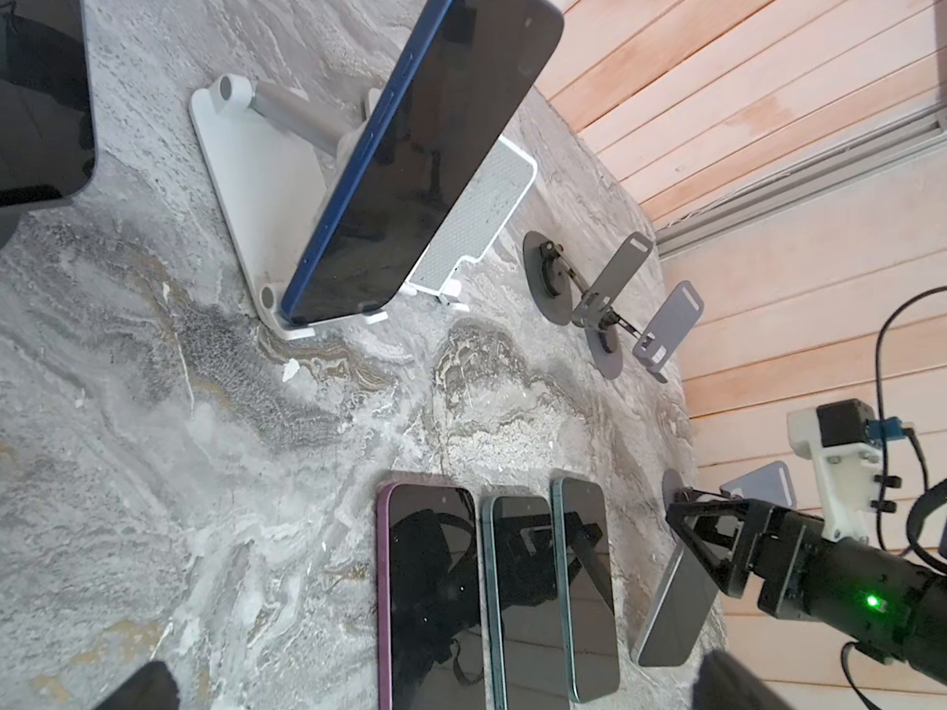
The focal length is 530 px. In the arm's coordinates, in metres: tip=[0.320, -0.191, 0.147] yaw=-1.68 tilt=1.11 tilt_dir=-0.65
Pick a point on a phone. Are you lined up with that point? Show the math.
Phone: pixel (488, 30)
Where the gripper would land, going straight down: (137, 664)
Error right in the picture ≈ 0.019 m
Error up in the picture ≈ 0.176 m
Picture right, in the arm's axes = (cos(yaw), sin(yaw)) = (cos(-1.68), sin(-1.68)) = (-0.109, -0.994)
Picture up, in the arm's axes = (-sin(yaw), cos(yaw)) = (0.994, -0.109)
Move = error right · picture right + error up · picture up = 0.019 · (-0.109, -0.994) + 0.176 · (0.994, -0.109) = (0.173, -0.038) m
New position = tip + move = (0.320, -0.191) + (0.173, -0.038) = (0.493, -0.229) m
Length of the move = √(0.173² + (-0.038)²) = 0.177 m
Lined up (within 0.02 m)? 0.177 ≥ 0.02, so no
